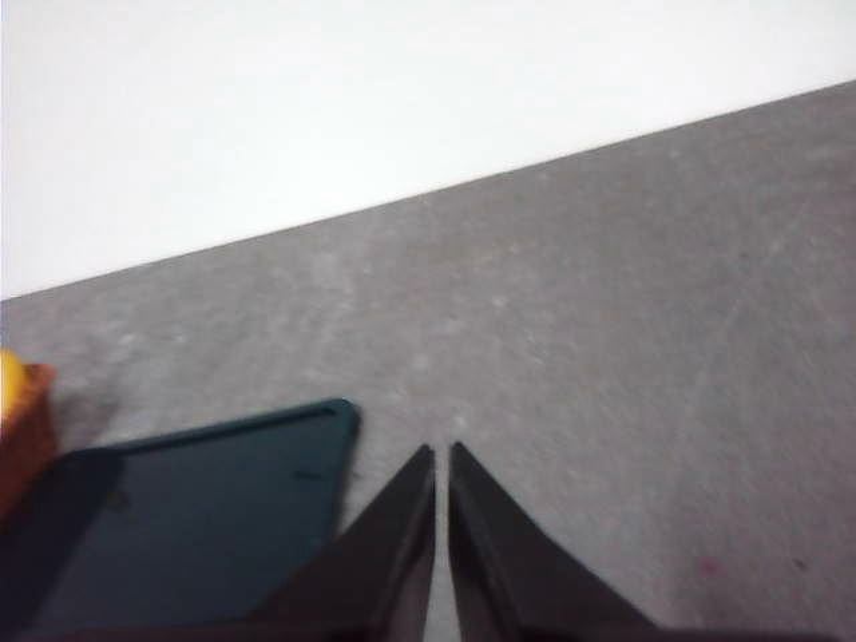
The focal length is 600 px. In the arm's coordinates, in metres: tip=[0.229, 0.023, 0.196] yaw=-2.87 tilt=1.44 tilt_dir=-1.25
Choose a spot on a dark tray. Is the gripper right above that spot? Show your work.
Dark tray: at (174, 528)
Spot straight below the gripper: below the image
Gap right in the image ≈ -0.233 m
Gap up in the image ≈ 0.178 m
Image right, in the arm's axes = (cos(yaw), sin(yaw)) = (cos(-2.87), sin(-2.87)) = (-0.963, -0.268)
Image up, in the arm's axes = (-sin(yaw), cos(yaw)) = (0.268, -0.963)
Move = gap right × image right + gap up × image up = -0.233 × (-0.963, -0.268) + 0.178 × (0.268, -0.963) = (0.272, -0.109) m
Target = tip + move = (0.229, 0.023) + (0.272, -0.109) = (0.501, -0.086) m
Distance to move = √(0.272² + (-0.109)²) = 0.293 m
Lined up (within 0.02 m)? 0.293 ≥ 0.02, so no
